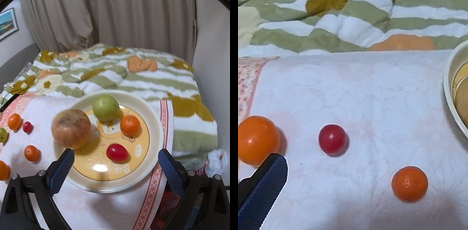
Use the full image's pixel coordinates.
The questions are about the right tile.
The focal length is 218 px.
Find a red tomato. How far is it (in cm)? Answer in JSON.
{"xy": [333, 138], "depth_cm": 22.4}
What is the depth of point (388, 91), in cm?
28.4
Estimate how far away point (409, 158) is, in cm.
24.0
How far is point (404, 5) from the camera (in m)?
0.69
